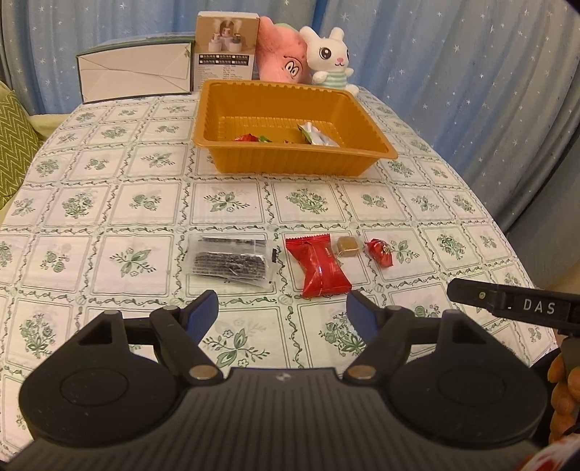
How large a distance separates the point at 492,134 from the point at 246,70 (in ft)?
3.346

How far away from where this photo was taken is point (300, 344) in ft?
0.715

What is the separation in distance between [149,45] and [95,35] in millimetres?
568

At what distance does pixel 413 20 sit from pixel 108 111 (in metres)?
0.895

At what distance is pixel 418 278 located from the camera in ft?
0.931

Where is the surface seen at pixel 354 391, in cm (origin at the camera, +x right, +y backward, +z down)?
(1.7, -5.3, 3.8)

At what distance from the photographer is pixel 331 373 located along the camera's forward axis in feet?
0.197

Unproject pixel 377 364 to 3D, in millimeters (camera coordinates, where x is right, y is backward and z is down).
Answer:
(25, -62, 36)

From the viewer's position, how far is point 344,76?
1.811ft

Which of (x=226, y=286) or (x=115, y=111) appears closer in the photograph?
(x=226, y=286)

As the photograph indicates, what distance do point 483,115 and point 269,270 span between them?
3.604 feet

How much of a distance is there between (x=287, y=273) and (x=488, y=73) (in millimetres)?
1054

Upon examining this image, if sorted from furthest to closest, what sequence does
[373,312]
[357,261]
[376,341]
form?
[357,261] > [373,312] > [376,341]

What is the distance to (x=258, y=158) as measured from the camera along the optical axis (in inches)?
13.02

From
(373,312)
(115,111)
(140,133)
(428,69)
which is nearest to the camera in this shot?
(373,312)

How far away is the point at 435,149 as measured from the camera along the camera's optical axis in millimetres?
907

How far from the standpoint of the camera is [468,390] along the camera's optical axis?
44 millimetres

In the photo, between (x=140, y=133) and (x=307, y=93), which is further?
(x=307, y=93)

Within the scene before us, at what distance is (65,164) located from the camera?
1.025ft

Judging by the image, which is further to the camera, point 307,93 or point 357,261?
point 307,93

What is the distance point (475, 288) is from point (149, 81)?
0.637 metres

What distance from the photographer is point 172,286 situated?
23.3 cm

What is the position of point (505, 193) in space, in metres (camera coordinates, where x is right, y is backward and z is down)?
(1.014, -0.918, -0.162)
